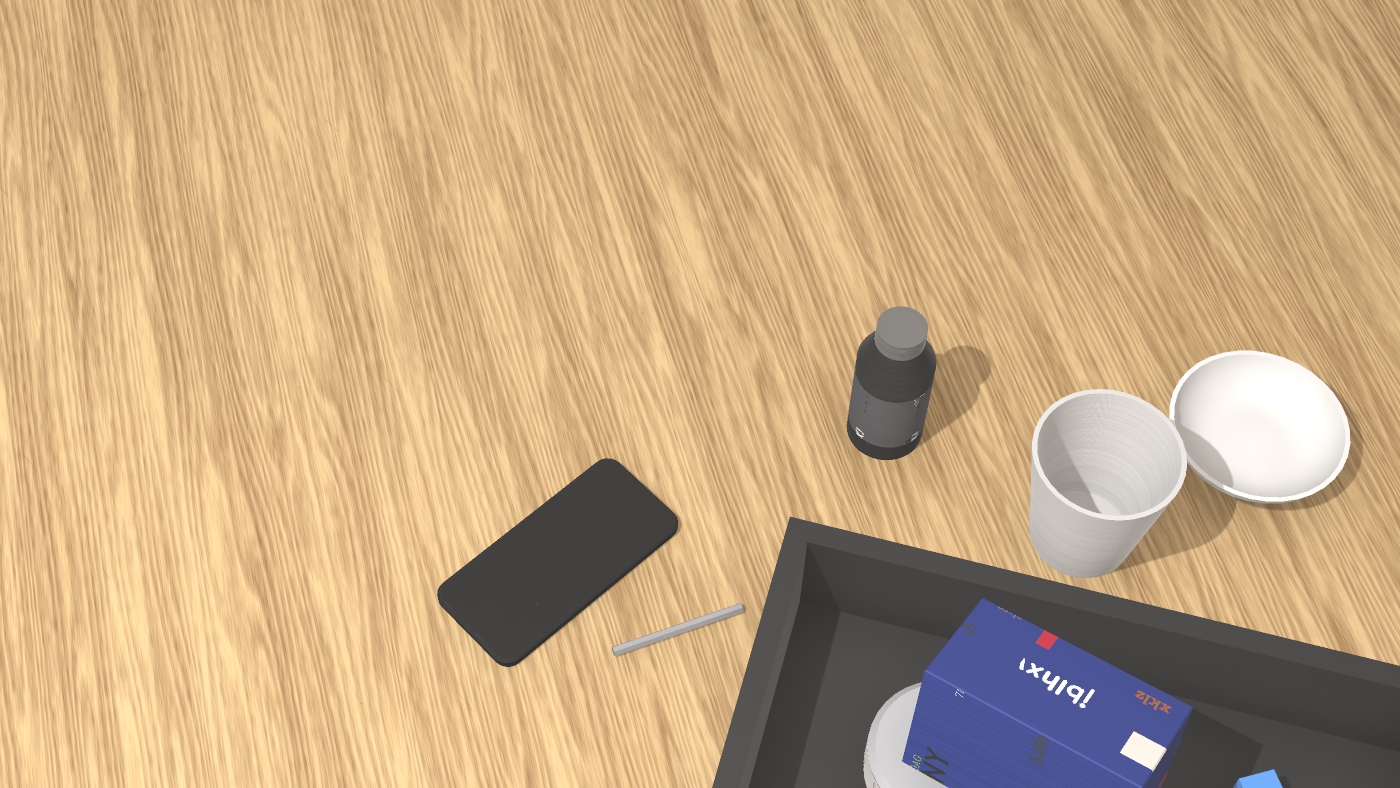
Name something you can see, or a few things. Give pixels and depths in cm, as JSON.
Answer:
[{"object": "bottle", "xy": [892, 386], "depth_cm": 113.7}, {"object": "bowl", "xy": [1260, 426], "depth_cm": 121.6}]

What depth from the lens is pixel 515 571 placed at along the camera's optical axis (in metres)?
1.146

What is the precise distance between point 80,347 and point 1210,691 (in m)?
0.730

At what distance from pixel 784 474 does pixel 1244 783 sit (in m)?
0.326

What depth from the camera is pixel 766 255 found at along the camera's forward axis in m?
1.290

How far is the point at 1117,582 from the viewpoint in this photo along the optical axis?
1.157 metres

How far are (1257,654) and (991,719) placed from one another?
0.175m

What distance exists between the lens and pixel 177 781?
1.078 meters

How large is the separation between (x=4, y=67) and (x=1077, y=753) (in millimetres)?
898

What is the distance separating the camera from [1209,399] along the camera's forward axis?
4.010 ft

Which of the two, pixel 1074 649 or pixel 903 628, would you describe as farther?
pixel 903 628

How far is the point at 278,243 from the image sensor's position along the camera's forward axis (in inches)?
50.74

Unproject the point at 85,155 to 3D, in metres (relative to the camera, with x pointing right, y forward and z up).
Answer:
(-0.423, 1.328, 0.164)

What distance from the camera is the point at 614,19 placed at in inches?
55.41

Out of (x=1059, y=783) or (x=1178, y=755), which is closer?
(x=1059, y=783)

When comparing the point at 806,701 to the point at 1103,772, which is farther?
the point at 806,701

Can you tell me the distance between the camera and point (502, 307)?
1.263 metres

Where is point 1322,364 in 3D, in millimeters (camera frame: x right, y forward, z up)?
(402, 1248, 19)
